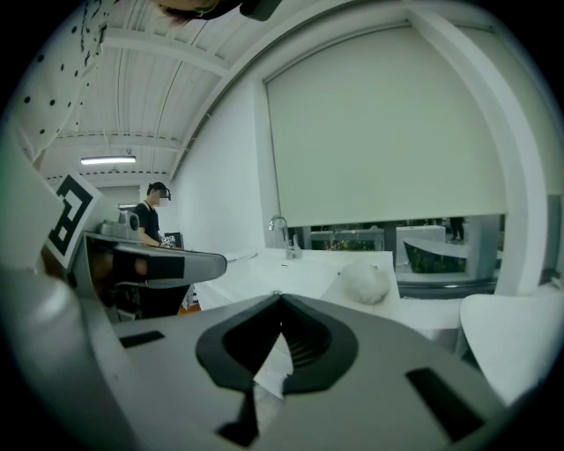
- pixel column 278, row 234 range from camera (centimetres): 105
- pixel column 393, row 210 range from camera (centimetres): 58
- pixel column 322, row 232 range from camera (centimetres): 131
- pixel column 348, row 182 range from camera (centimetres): 71
